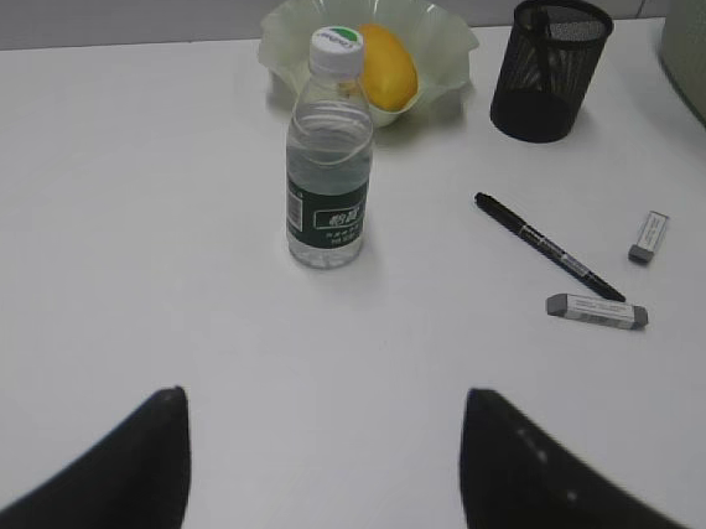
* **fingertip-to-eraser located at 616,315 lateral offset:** 0.209 metres right
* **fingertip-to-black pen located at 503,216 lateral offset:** 0.152 metres right
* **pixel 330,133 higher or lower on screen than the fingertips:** Higher
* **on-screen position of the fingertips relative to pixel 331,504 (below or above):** Above
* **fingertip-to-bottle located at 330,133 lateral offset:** 0.008 metres right
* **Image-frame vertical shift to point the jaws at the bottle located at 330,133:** Up
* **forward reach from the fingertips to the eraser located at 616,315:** 0.290 metres
